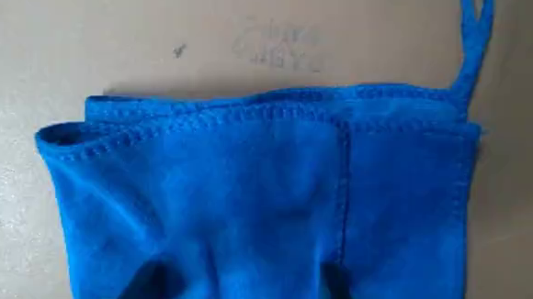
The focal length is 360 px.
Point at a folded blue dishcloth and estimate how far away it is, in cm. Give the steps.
Position in the image: (262, 183)
Edges: (67, 260), (478, 143)
Span in the image = sqrt((478 - 67)**2 + (260 - 143)**2) = 427 px
Actual span ~ 17.4 cm
Depth = focal length * actual span / span in the image = 360 * 17.4 / 427 = 14.7 cm
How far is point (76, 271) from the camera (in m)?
0.141
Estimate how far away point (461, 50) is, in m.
0.143
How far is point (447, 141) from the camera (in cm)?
14.4
